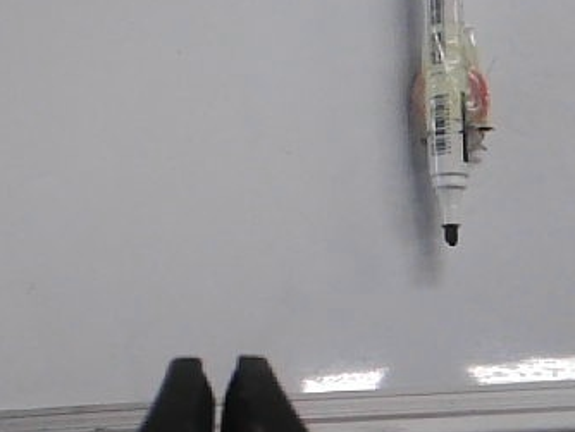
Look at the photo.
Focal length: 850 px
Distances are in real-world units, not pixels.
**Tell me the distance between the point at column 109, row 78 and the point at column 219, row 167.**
Approximately 6.1 centimeters.

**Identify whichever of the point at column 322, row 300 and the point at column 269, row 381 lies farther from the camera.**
The point at column 322, row 300, I'd say.

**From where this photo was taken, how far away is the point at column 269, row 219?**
34.0 centimeters.

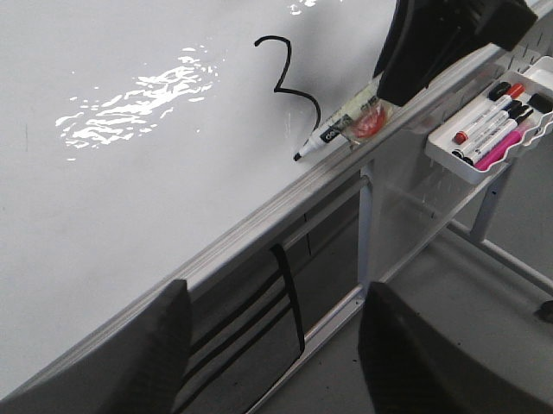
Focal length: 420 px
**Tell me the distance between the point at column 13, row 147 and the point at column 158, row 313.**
Approximately 20.6 centimeters.

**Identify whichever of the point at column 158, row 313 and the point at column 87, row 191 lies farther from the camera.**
The point at column 87, row 191, I'd say.

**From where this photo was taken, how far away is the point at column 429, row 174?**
62.0 centimeters.

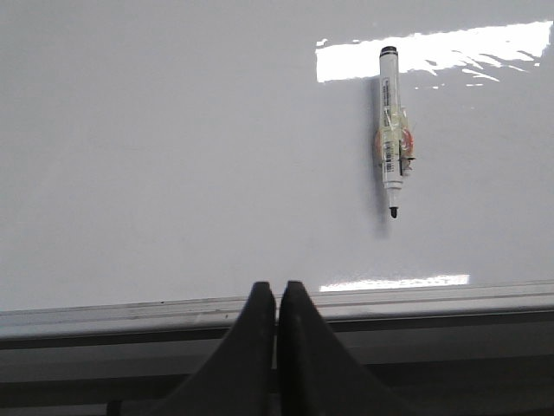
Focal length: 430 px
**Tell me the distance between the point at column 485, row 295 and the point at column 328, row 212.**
Approximately 12.9 centimeters.

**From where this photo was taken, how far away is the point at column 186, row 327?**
31.4 centimeters.

